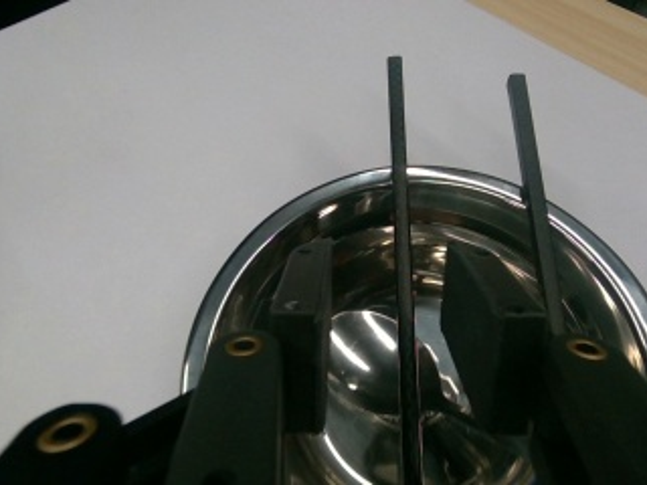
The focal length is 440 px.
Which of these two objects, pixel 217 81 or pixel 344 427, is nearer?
pixel 344 427

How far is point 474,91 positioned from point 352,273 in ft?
0.478

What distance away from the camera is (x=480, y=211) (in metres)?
0.154

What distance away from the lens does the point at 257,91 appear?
0.265m

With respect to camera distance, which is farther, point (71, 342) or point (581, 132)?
point (581, 132)

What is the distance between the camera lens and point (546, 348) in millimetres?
68

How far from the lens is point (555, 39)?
0.293 metres

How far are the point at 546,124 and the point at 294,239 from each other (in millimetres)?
161

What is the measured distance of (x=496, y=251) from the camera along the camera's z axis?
0.155m

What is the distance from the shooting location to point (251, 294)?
5.85 inches

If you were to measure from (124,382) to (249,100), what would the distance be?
167 mm

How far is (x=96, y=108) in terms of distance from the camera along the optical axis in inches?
10.81

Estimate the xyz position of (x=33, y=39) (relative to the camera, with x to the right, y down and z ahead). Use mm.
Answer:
(-206, -145, 322)

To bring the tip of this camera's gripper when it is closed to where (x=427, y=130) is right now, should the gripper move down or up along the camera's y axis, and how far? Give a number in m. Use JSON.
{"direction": "up", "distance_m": 0.067}

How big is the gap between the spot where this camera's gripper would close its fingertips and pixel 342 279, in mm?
56

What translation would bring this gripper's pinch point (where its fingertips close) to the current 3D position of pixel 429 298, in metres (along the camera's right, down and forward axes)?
(0.027, 0.015, 0.057)

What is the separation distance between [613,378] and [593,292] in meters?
0.085

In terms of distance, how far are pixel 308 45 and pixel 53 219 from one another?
0.181 m

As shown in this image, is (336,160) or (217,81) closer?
(336,160)

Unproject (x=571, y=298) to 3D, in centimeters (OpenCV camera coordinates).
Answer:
(8.0, 1.8, 13.8)

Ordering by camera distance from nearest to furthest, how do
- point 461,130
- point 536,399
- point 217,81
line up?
point 536,399 → point 461,130 → point 217,81

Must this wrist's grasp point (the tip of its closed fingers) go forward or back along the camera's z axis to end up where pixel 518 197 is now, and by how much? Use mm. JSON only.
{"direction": "forward", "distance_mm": 36}

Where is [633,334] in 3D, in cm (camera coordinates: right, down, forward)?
(8.9, 2.6, 12.1)

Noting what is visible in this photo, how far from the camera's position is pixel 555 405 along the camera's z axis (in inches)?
2.43

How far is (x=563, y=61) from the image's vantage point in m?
0.251

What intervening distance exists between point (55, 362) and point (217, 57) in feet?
0.659

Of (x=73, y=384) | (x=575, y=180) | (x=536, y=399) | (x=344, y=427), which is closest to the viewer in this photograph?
(x=536, y=399)
